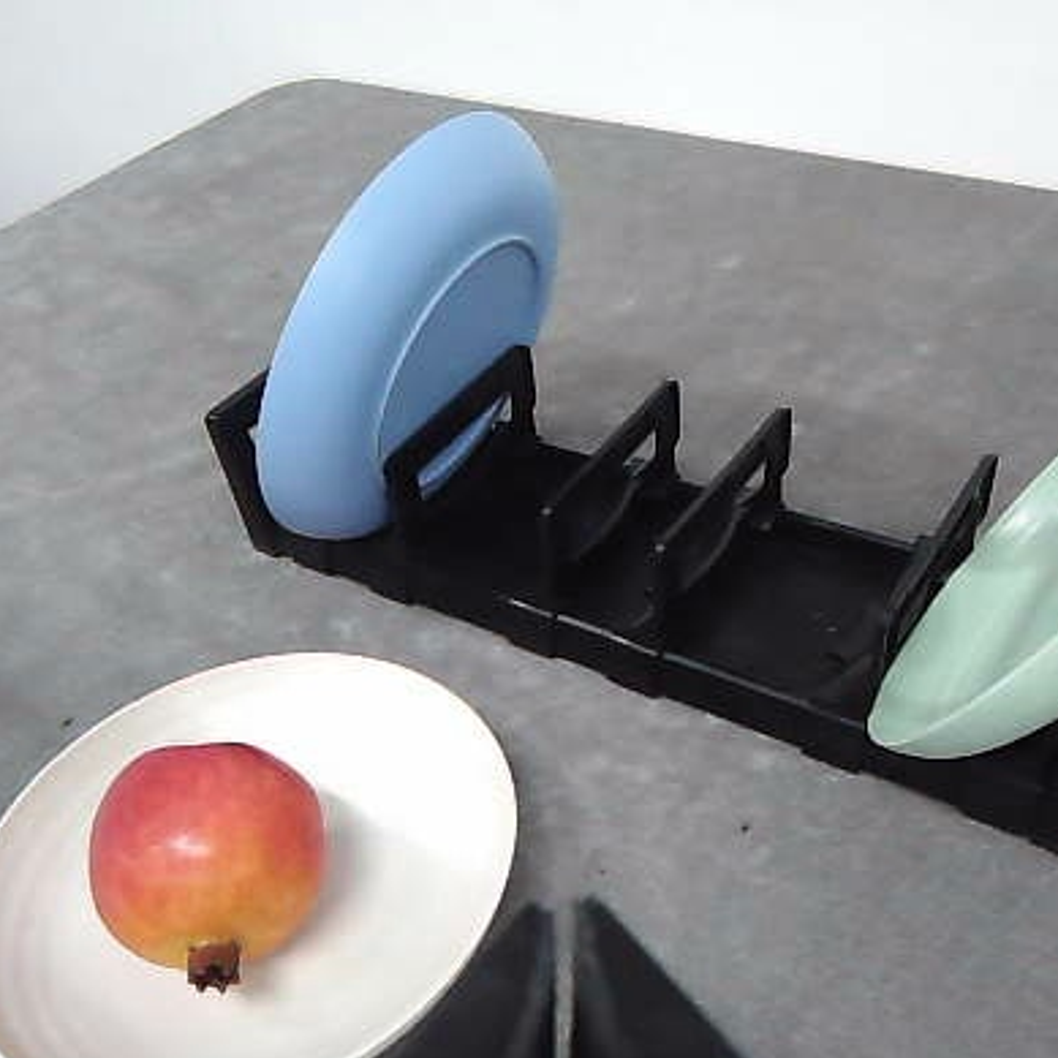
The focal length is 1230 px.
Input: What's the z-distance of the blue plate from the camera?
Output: About 47.2 cm
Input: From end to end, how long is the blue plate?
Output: About 18.0 cm
